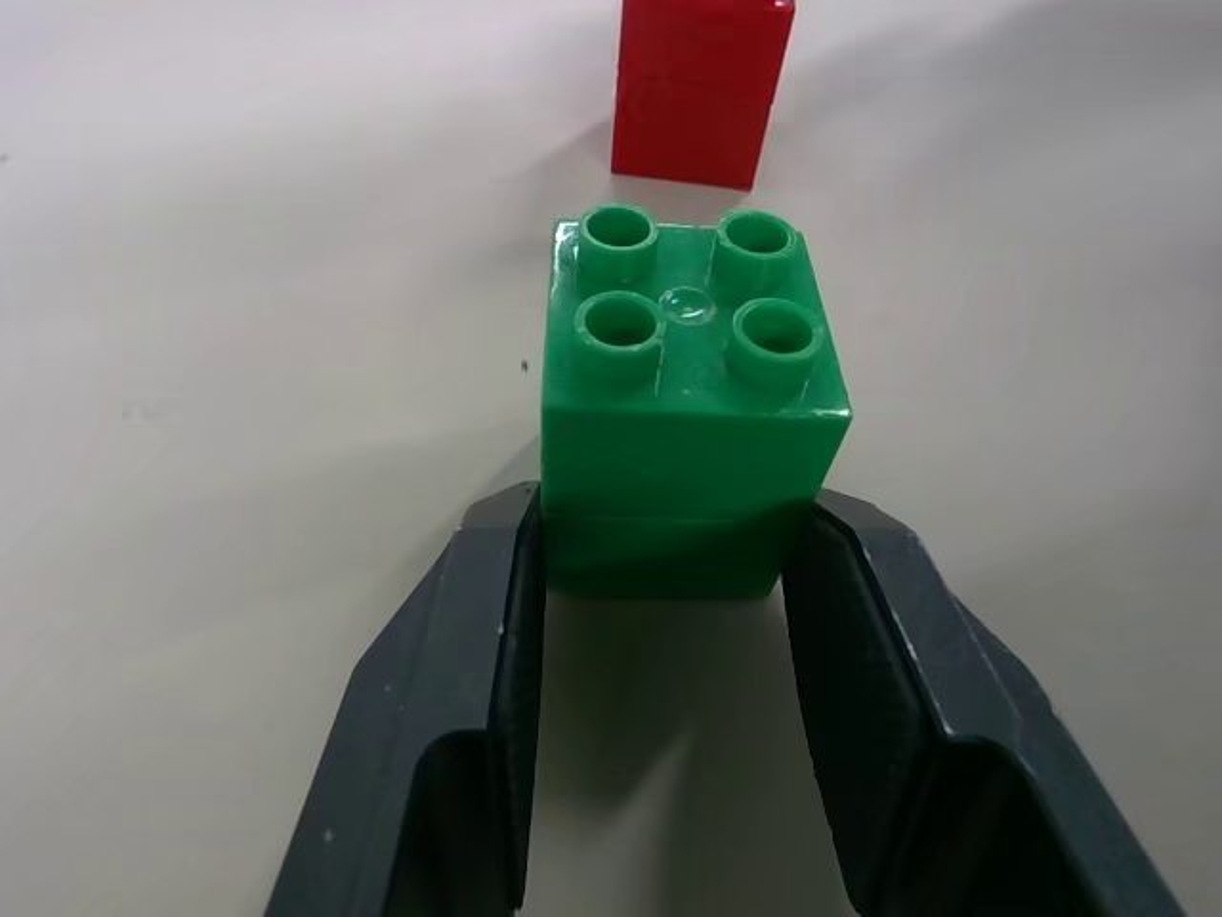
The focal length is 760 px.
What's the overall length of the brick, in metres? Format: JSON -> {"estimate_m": 0.049}
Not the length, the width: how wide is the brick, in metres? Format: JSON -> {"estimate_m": 0.032}
